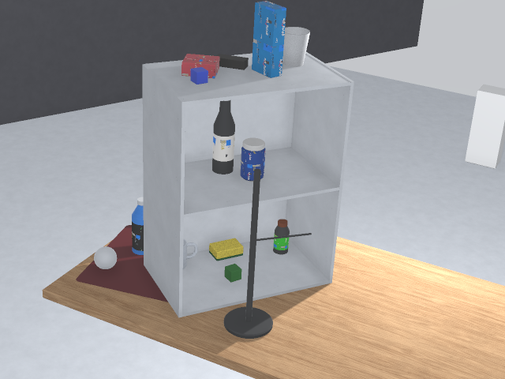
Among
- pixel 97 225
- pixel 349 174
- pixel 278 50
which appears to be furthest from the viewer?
pixel 349 174

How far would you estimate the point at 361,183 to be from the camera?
5.22m

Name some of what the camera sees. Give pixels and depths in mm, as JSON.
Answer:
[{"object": "bottle", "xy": [281, 243], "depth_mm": 2617}, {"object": "block", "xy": [199, 76], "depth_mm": 2156}]

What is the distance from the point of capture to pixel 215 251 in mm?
2575

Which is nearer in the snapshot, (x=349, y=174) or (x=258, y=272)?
(x=258, y=272)

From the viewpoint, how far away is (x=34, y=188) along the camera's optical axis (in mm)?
4939

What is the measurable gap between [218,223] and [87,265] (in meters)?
0.41

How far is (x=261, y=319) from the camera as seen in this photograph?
7.608ft

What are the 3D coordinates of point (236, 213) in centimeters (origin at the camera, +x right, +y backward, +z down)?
(-4.9, -262.7, 7.4)

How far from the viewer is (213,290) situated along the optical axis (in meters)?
2.44

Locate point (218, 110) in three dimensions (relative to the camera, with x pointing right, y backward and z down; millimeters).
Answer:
(-98, -2441, -225)

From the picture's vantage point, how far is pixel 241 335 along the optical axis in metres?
2.26

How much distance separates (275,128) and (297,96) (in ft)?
0.38

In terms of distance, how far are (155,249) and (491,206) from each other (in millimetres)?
3099

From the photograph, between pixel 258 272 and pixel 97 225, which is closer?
pixel 258 272

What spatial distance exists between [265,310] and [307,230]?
1.078ft

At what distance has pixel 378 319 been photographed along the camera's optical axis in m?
2.37

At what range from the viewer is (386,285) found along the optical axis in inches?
99.51
